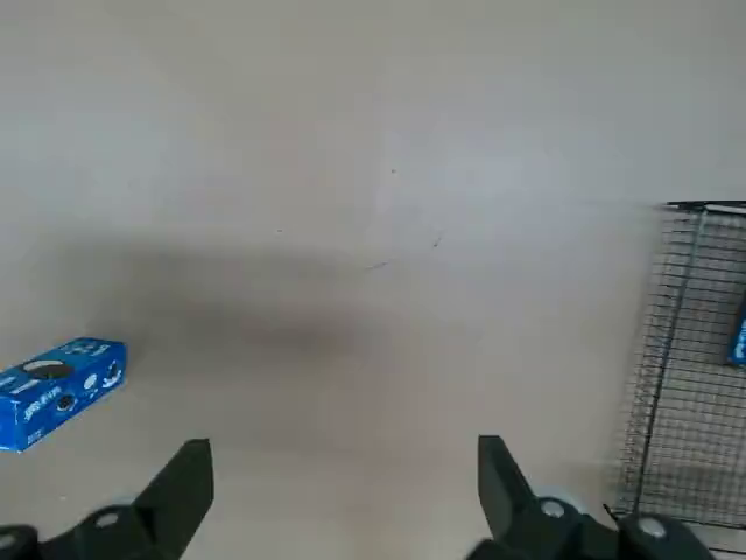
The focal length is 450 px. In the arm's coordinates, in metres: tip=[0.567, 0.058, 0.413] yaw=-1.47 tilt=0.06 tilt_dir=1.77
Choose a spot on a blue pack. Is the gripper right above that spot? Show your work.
Blue pack: at (50, 387)
Spot straight below the gripper: (388, 286)
Error right in the picture ≈ -0.342 m
Error up in the picture ≈ -0.086 m
Picture right, in the arm's axes = (cos(yaw), sin(yaw)) = (cos(-1.47), sin(-1.47)) = (0.101, -0.995)
Picture up, in the arm's axes = (-sin(yaw), cos(yaw)) = (0.995, 0.101)
Move = error right × picture right + error up × picture up = -0.342 × (0.101, -0.995) + (-0.086) × (0.995, 0.101) = (-0.120, 0.332) m
New position = tip + move = (0.567, 0.058) + (-0.120, 0.332) = (0.447, 0.390) m
Distance to move = √((-0.120)² + 0.332²) = 0.353 m
Lined up (within 0.02 m)? 0.353 ≥ 0.02, so no
